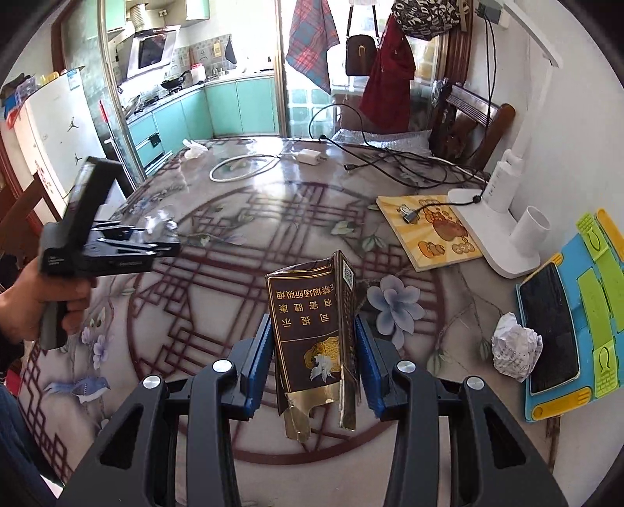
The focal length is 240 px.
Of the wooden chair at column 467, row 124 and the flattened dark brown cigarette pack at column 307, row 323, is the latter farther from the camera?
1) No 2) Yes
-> 1)
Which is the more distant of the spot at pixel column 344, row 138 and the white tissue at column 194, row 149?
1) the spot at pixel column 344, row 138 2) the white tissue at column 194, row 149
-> 1)
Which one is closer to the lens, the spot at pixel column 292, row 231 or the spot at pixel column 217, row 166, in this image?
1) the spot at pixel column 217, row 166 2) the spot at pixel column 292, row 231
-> 2)
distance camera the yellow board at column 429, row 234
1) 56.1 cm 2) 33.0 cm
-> 2)
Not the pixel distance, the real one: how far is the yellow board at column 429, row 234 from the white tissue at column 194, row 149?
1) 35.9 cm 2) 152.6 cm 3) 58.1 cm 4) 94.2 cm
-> 3)
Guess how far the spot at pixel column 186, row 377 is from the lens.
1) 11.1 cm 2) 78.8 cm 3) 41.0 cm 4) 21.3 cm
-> 4)
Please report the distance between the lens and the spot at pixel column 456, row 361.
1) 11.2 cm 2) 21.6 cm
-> 2)
